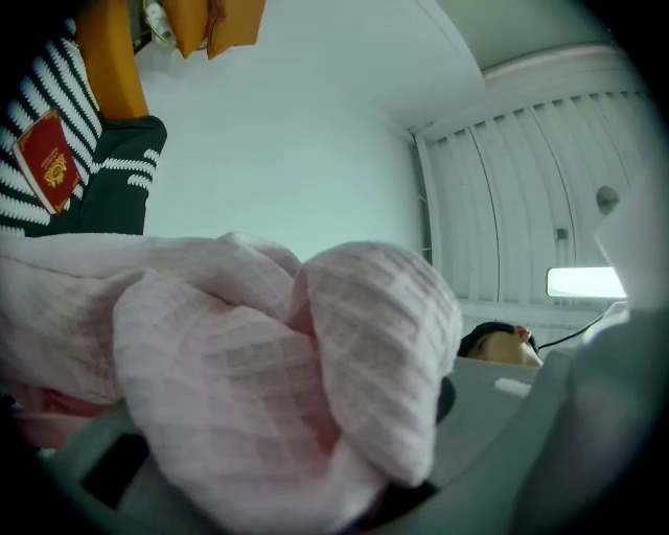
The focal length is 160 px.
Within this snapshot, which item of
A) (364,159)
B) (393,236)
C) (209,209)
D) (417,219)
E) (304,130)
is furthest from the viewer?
(417,219)

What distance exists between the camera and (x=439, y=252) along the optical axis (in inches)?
56.22

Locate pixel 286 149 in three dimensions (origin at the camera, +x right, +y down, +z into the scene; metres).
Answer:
(-0.268, -0.645, 0.751)

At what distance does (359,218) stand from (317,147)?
54.4 cm

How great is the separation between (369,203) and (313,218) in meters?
0.511

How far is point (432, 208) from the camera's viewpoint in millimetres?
1472

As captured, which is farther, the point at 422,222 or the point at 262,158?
the point at 422,222

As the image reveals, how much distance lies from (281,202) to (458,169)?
1.891 m

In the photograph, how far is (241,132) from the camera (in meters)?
0.601

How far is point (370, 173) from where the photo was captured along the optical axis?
1.140 metres

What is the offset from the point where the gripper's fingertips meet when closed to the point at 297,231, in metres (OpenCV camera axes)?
(-0.205, -0.229, 0.697)

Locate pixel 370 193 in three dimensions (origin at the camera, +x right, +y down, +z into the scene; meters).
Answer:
(0.273, -0.545, 1.135)

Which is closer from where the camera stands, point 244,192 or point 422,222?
point 244,192

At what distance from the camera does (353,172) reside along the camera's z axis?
103.6cm

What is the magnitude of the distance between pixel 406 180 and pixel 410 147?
592 mm

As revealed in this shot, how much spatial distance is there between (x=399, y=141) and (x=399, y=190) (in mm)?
685

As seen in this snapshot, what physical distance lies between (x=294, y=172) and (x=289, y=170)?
0.104ft

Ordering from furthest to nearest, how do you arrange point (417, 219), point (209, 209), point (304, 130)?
1. point (417, 219)
2. point (304, 130)
3. point (209, 209)

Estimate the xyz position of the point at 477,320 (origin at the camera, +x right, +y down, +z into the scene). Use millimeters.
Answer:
(1381, 541, 1179)

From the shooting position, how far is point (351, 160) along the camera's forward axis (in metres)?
1.026

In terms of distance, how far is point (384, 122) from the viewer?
126.5 cm

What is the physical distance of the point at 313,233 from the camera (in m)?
0.860

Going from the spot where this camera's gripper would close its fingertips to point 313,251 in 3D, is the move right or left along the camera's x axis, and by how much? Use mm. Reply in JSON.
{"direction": "left", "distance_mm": 128}

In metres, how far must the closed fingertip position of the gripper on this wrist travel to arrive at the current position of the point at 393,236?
1.319

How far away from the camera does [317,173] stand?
0.868m
